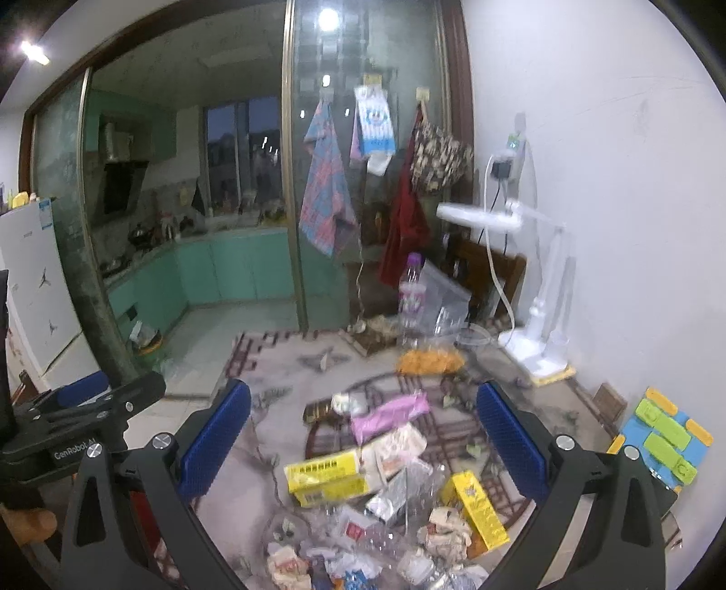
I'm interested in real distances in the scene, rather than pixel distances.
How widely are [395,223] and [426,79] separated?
71.1 centimetres

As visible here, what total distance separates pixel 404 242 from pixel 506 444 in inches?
40.77

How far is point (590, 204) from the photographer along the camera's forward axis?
18.68 inches

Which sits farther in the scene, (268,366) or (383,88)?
(383,88)

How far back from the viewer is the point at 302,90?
865mm

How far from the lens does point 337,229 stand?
3.570 ft

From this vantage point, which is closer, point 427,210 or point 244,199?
point 427,210

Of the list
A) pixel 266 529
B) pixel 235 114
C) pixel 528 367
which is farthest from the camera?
pixel 235 114

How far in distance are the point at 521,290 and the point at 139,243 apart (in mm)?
2932

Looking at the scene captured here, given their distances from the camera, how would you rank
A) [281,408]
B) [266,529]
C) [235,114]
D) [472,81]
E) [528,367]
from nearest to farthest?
[266,529]
[281,408]
[528,367]
[472,81]
[235,114]

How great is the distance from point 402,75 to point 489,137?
474 mm

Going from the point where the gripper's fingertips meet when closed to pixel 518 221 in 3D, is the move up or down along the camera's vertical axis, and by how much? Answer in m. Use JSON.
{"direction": "up", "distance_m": 0.195}

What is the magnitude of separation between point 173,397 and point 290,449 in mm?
1553

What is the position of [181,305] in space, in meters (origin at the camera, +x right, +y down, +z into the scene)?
(-1.891, -0.008, 2.452)

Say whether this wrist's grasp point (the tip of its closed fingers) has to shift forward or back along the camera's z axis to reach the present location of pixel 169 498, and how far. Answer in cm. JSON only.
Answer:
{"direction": "back", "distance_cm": 8.4}

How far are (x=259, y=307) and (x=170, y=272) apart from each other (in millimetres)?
1000

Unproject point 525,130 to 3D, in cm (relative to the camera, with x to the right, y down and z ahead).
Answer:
(50.9, -55.2, 63.9)

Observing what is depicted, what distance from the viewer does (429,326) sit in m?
0.633

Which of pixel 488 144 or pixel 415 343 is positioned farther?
pixel 488 144

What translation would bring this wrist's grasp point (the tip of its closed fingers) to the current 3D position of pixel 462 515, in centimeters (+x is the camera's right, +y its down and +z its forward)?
(12.3, 22.9, 13.4)

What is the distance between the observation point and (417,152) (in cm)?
92.4

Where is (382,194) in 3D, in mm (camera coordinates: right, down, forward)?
(77, -461, 1090)

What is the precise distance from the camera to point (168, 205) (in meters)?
2.544

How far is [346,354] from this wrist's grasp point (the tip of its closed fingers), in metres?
0.585

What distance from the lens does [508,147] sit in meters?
0.702

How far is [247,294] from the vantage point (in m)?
2.674

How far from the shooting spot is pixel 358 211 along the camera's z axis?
1098mm
